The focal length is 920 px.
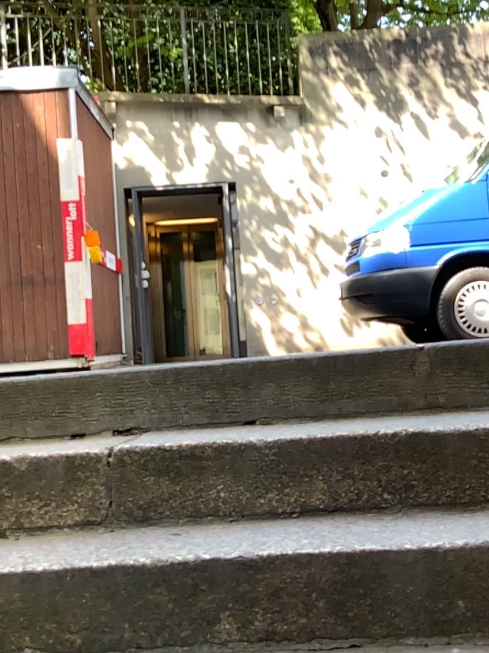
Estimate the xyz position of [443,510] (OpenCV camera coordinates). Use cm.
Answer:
(40, 37, 185)

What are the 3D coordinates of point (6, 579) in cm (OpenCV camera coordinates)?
(-43, 45, 169)

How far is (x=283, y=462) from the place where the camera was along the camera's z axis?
1924 mm

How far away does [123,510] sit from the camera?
196 centimetres

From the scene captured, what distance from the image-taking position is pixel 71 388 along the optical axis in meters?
2.34

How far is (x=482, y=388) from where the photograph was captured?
2161 millimetres

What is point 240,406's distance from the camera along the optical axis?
226cm

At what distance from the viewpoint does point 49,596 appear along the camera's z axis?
66.1 inches

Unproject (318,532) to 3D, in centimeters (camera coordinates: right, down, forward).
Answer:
(14, 38, 173)

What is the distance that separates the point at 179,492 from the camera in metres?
1.95

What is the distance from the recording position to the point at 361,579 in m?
1.59

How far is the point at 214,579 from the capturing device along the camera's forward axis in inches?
64.4
